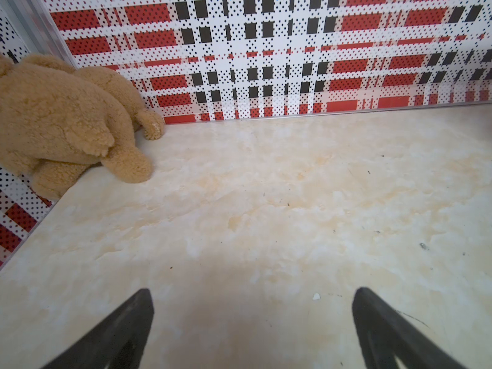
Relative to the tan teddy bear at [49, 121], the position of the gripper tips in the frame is lower.
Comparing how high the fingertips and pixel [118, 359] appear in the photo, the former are higher.
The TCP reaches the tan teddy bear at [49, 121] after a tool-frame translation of 8.5 inches to the left, 1.7 inches up and 6.5 inches forward.
